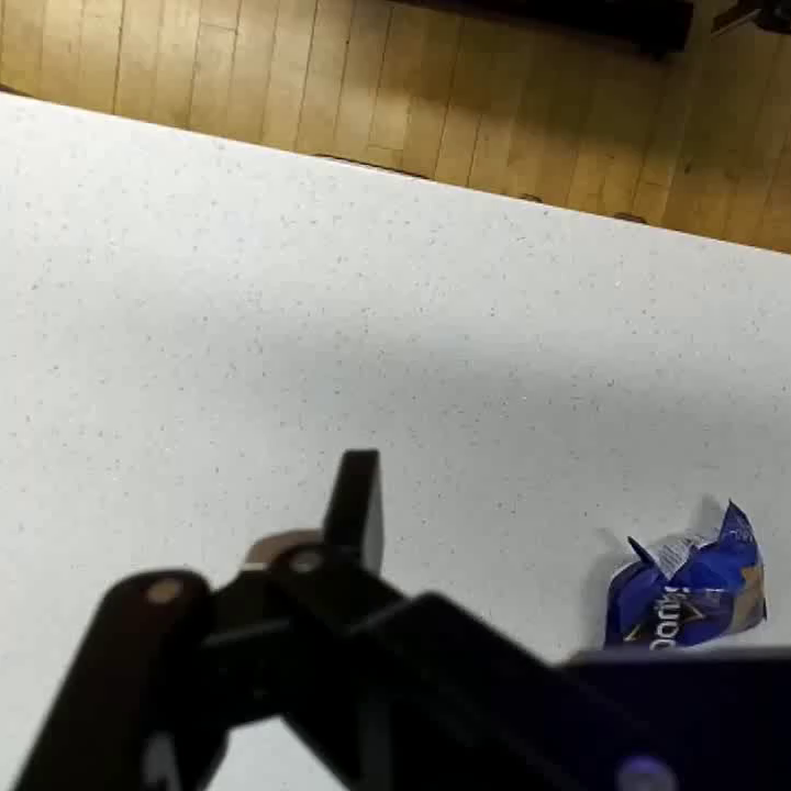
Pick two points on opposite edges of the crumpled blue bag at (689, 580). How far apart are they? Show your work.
Actual size: about 10.8 cm
Edges: (608, 607), (761, 558)
Size in the image = sqrt((761 - 608)^2 + (607 - 558)^2) = 161 px
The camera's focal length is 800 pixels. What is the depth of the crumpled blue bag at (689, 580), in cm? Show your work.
Distance from the camera = focal length * actual size / size in the image = 800 * 10.8 / 161 = 53.7 cm
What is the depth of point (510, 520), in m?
0.59
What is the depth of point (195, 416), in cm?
55.0
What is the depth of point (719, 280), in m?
0.56
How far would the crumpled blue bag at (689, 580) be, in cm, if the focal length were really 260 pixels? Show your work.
Distance from the camera = focal length * actual size / size in the image = 260 * 10.8 / 161 = 17.4 cm
